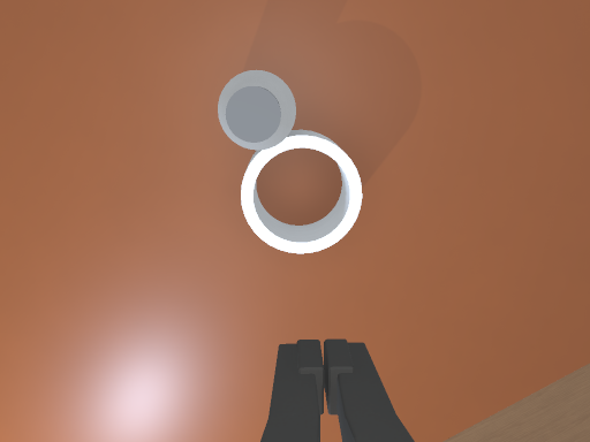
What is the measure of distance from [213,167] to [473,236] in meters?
0.244

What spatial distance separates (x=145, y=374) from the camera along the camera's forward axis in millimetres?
460

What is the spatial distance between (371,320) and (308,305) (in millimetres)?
64

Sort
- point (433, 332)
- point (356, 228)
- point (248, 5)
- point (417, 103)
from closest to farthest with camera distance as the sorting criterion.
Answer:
point (248, 5)
point (417, 103)
point (356, 228)
point (433, 332)

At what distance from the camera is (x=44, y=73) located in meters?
0.380

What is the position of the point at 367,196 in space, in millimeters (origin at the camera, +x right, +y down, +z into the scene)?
(64, -22, 417)

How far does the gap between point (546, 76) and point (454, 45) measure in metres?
0.085

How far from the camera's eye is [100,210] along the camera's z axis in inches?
16.26

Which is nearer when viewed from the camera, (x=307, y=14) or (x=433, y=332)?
(x=307, y=14)

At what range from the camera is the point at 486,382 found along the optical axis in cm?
47.5

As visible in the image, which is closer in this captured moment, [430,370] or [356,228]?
[356,228]

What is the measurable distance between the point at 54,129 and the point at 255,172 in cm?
17.9

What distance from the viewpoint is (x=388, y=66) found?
38.8 cm

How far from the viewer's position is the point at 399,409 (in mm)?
481

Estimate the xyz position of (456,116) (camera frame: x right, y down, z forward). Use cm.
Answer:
(13.9, -8.9, 40.1)

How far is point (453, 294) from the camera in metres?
0.447

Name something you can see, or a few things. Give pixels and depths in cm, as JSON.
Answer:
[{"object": "bottle", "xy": [257, 109], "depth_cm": 25.2}]

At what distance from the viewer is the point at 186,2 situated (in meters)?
0.369
